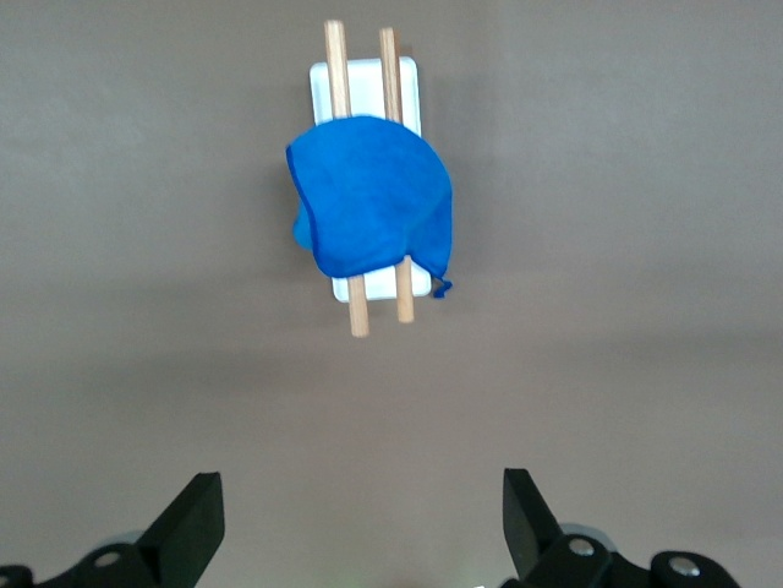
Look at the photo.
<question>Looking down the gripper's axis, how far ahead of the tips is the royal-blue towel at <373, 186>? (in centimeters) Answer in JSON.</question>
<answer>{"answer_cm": 19.1}</answer>
